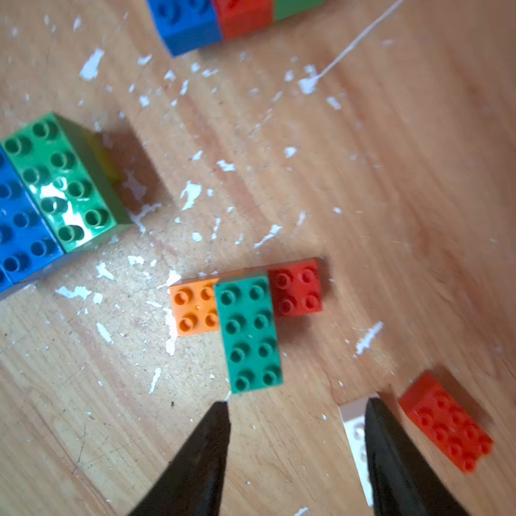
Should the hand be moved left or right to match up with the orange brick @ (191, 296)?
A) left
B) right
A) left
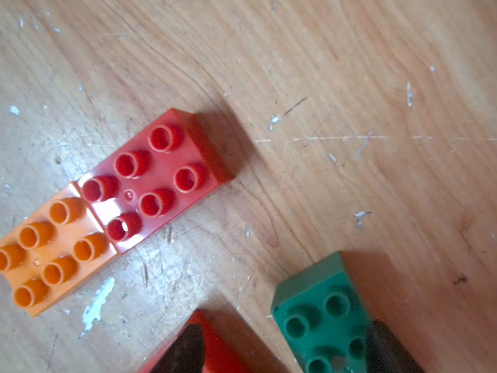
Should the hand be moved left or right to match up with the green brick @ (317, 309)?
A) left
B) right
B) right
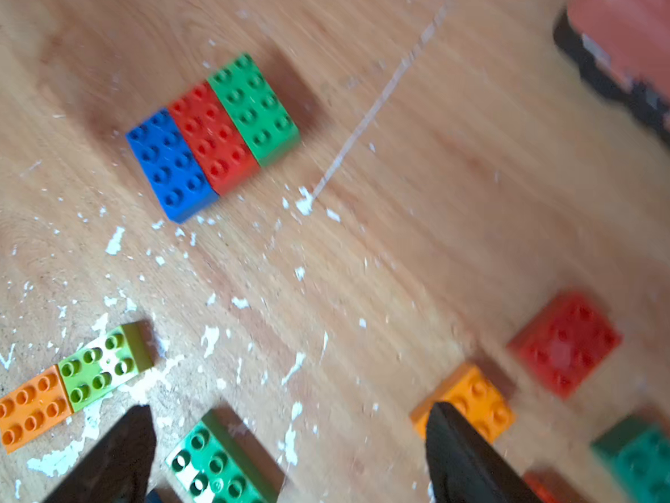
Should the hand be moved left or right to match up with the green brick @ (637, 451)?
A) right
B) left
A) right
